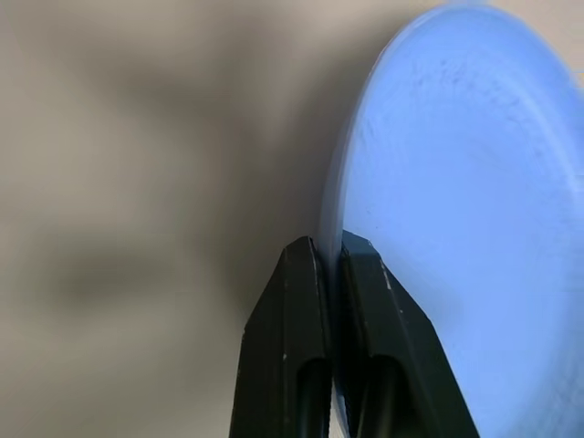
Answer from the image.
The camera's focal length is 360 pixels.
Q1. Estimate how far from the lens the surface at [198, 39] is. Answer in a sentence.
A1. It's 116 millimeters away.

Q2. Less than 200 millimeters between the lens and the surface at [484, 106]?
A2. yes

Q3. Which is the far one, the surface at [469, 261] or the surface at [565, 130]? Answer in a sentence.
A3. The surface at [565, 130] is the more distant one.

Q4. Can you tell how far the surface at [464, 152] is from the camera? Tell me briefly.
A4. Close to 148 millimeters.

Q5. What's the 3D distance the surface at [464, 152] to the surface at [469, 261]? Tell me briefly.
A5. About 45 millimeters apart.

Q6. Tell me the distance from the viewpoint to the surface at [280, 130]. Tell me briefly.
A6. About 129 millimeters.

